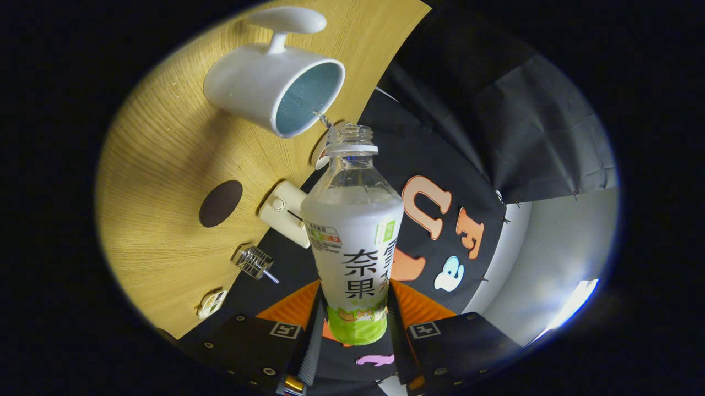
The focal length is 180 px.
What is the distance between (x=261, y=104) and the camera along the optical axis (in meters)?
0.07

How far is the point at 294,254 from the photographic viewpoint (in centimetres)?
61.8

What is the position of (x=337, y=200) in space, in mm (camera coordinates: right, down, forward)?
(-9, -2, 80)

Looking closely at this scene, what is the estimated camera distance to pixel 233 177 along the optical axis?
220 mm

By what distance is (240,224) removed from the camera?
13.81 inches

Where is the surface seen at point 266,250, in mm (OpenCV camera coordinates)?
(-334, 194, 591)

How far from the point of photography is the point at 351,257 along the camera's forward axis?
8.6 centimetres

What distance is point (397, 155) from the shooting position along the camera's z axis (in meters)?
0.84

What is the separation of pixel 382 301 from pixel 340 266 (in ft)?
0.18

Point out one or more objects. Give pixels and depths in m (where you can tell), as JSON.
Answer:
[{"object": "bottle", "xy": [352, 242], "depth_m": 0.082}, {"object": "white cup", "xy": [275, 88], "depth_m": 0.061}, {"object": "wooden table", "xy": [154, 220]}, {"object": "dark round coaster", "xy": [220, 203], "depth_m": 0.226}]

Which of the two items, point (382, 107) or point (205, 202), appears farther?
point (382, 107)

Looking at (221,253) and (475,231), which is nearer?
(221,253)

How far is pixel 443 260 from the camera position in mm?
823

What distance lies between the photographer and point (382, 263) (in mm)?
94

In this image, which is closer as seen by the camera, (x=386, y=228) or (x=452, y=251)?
(x=386, y=228)

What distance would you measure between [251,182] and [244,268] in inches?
12.02

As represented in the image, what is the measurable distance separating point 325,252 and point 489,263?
144.6 cm

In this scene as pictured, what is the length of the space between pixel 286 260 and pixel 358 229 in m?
0.63
